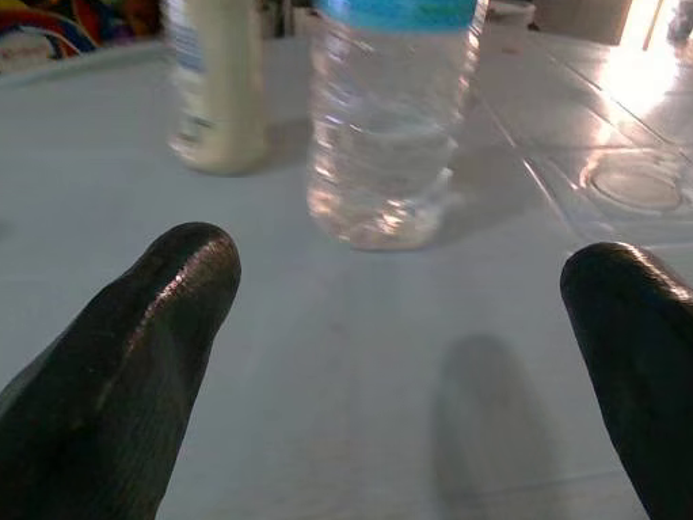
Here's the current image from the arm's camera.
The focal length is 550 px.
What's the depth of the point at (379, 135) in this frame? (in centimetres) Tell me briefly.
Roughly 19.8 cm from the viewpoint.
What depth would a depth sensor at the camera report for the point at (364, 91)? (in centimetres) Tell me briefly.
About 19.2 cm.
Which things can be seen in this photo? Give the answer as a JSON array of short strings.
["clear plastic bottle", "cream-colored bottle", "white table", "two dark gripper fingers", "multicolored item"]
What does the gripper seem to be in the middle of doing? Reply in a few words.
reaching toward a bottle
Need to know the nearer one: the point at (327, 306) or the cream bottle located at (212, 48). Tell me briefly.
That would be the point at (327, 306).
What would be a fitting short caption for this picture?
Open gripper facing two bottles
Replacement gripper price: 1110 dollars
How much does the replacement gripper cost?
1110 dollars
